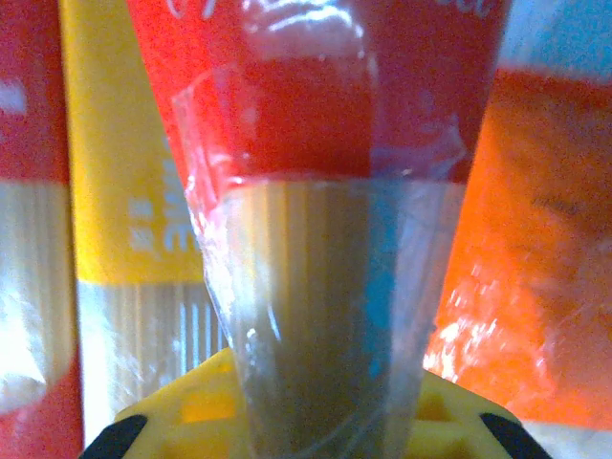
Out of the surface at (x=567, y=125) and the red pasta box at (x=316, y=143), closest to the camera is the red pasta box at (x=316, y=143).
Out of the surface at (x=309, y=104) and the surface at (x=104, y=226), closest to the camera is the surface at (x=309, y=104).
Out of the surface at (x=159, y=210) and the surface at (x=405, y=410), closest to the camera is the surface at (x=405, y=410).
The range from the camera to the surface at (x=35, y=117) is 16.0 cm.
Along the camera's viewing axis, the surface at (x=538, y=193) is 14.5 cm out.
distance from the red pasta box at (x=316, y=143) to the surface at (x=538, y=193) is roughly 12.6 cm
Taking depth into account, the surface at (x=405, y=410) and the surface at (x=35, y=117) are 18.4 cm apart.
